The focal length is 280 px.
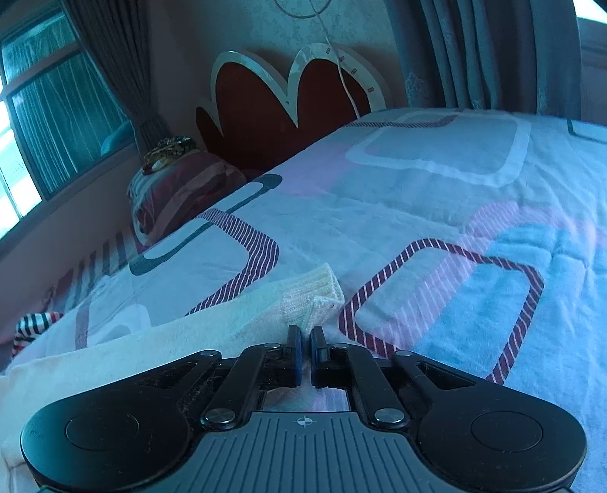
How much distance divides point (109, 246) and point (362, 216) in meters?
1.617

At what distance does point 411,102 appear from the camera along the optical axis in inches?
22.60

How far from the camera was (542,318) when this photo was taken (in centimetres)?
12.2

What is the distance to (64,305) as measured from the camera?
3.297 feet

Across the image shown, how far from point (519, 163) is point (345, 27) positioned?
27.42 inches

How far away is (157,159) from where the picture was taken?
47.51 inches

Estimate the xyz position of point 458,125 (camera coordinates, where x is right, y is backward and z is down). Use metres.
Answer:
(0.249, -0.386, -0.200)

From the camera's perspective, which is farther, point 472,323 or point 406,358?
point 472,323

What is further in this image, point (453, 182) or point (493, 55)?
point (493, 55)

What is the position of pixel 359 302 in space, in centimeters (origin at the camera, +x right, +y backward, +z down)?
(3.9, -19.1, 3.8)

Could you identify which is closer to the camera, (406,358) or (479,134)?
(406,358)

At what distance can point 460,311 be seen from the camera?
0.155 metres

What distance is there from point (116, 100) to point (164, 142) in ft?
1.697

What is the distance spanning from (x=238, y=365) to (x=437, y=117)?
1.724 ft

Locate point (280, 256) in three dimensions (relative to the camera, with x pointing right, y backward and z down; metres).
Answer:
(-0.021, -0.266, 0.009)

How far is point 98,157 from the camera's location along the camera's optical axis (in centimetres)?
145.8

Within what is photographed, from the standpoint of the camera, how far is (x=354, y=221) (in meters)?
0.276

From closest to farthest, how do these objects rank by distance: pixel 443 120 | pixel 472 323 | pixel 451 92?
pixel 472 323, pixel 443 120, pixel 451 92

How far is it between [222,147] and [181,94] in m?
0.537

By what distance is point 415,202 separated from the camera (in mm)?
270

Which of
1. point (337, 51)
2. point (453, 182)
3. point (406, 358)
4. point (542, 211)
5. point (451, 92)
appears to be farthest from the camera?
point (337, 51)

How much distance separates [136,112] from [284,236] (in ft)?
5.597

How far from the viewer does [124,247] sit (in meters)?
1.265
